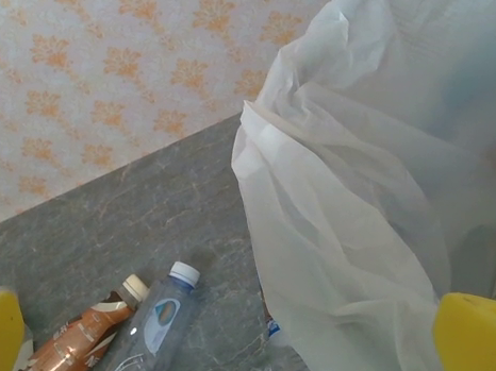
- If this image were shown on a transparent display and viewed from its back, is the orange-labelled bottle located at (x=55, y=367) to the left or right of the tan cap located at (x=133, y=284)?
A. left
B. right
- B
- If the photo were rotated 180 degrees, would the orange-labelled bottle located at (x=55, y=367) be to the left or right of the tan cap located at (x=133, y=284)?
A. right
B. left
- A
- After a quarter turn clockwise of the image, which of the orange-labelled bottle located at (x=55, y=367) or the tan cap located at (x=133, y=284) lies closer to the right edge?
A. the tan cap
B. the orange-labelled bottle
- A
